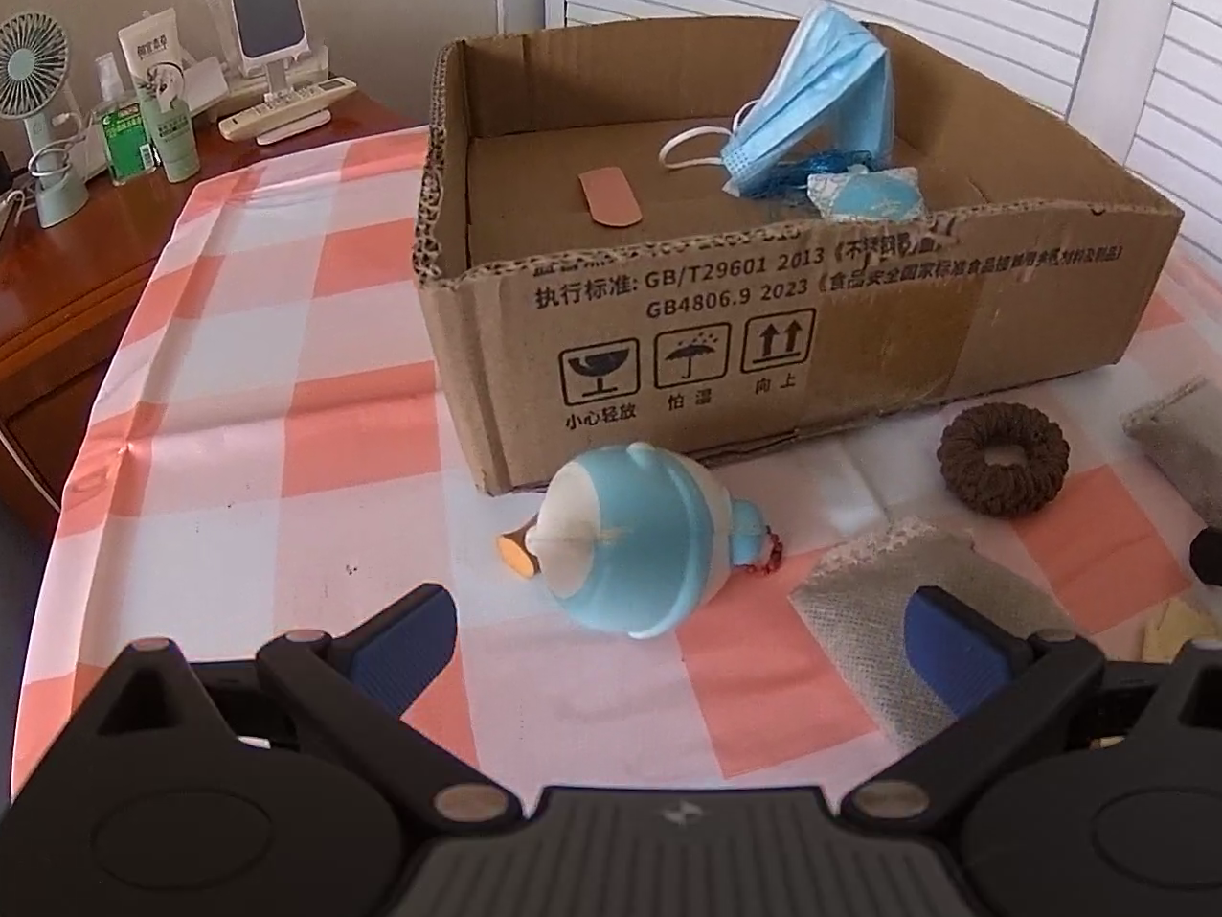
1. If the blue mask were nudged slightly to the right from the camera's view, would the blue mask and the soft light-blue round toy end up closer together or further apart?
further apart
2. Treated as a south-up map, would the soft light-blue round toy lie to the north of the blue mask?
yes
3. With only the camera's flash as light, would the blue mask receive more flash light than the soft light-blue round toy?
no
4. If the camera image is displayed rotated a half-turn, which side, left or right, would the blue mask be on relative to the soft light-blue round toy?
left
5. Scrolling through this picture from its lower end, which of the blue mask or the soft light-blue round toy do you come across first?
the soft light-blue round toy
